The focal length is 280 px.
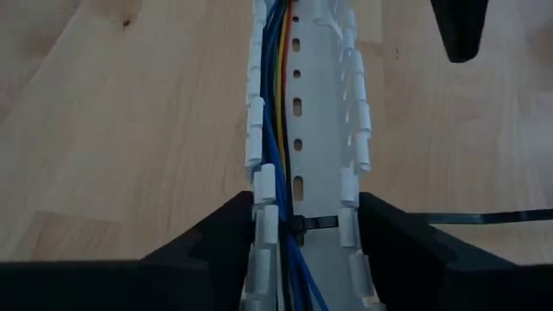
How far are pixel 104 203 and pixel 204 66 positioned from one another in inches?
3.98

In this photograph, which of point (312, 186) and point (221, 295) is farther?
point (312, 186)

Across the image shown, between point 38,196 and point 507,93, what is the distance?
29.5cm

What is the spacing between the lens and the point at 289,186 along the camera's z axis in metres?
0.125

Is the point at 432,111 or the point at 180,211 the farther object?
the point at 432,111

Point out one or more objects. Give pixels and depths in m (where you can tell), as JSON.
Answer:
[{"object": "black ziptie", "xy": [315, 224], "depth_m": 0.117}, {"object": "white slotted duct", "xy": [321, 112], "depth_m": 0.140}, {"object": "cables", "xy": [279, 130]}]

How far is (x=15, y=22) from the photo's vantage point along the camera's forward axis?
192 millimetres

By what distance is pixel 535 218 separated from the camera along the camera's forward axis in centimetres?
15.5

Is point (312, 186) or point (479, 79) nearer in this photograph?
point (312, 186)

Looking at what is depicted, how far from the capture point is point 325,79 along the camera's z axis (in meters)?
0.146

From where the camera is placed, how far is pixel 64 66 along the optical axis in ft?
0.583

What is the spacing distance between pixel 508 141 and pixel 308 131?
138mm

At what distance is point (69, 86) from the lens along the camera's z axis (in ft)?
0.563

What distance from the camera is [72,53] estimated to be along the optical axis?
0.183 metres

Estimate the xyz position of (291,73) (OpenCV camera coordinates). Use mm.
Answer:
(6, -43, 145)

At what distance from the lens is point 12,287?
35mm

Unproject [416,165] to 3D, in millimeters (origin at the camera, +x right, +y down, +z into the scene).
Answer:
(81, 5, 165)

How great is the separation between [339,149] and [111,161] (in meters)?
0.122
